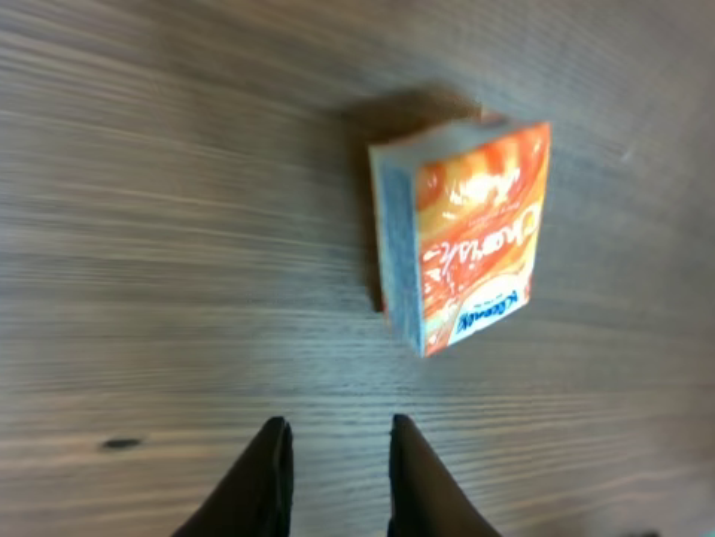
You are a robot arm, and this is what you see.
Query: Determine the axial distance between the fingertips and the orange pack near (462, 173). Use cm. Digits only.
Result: 5.5
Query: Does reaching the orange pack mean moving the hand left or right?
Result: right
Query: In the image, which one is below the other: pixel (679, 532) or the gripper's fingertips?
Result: pixel (679, 532)
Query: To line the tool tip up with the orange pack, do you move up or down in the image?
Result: up
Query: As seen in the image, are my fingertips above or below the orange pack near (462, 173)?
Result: below
